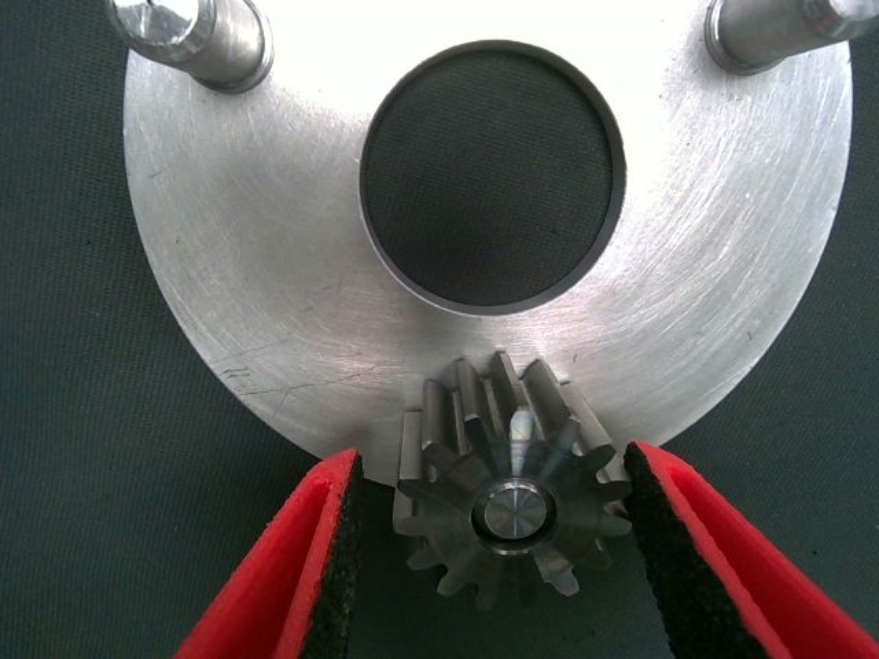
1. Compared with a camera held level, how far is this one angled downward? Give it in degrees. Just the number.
73
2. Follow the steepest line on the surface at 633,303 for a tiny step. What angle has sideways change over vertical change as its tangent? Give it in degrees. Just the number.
88
